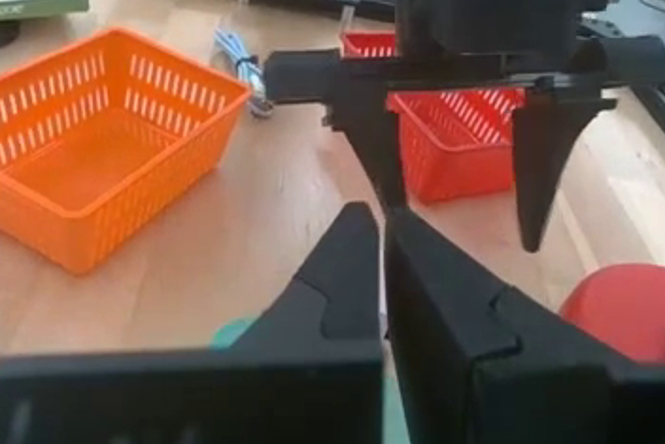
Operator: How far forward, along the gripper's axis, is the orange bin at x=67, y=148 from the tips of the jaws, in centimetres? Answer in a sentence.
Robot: I'd say 26.4 centimeters.
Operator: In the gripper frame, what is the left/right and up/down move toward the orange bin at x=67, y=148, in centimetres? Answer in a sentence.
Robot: To center the orange bin at x=67, y=148 on the tool axis, the gripper moves 17.7 centimeters to the left and 7.9 centimeters down.
